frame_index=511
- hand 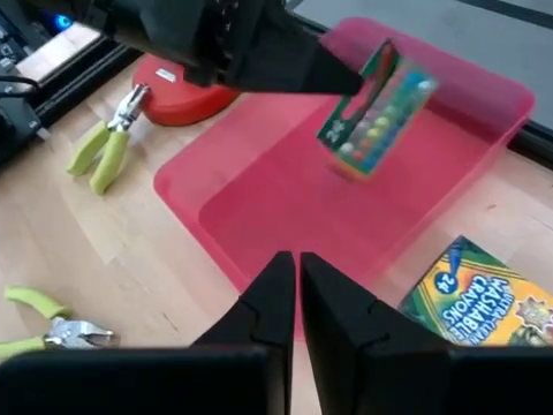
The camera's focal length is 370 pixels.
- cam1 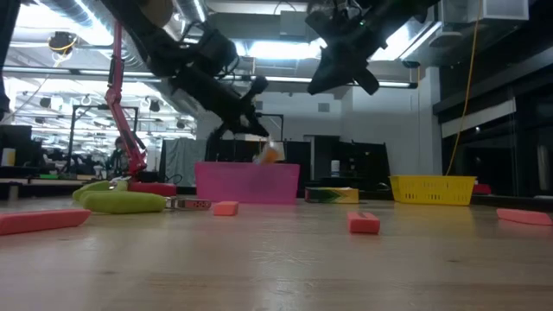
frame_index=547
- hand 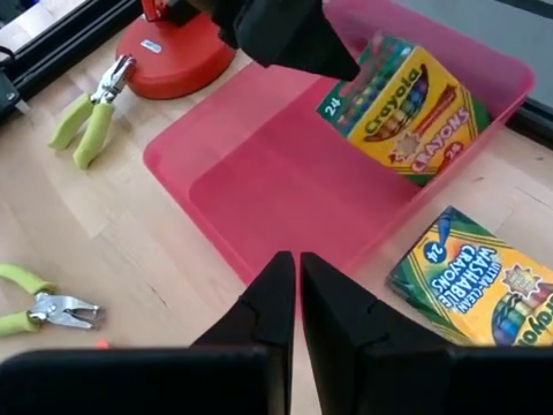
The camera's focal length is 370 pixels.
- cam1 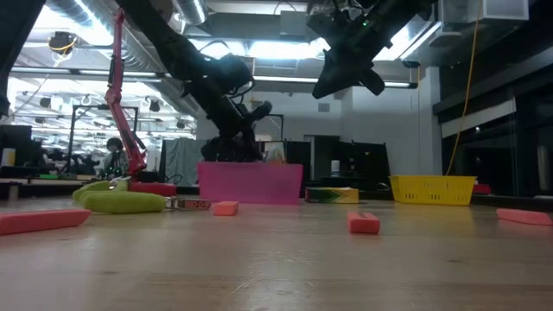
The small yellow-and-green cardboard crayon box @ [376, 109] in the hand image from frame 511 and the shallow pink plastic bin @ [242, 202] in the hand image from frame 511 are 17.6 centimetres apart.
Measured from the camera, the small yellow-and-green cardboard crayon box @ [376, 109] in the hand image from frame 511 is 22.4 centimetres away.
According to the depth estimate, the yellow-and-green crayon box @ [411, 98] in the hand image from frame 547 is 26.1 centimetres from the camera.
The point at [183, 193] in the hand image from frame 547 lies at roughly 35.2 centimetres from the camera.
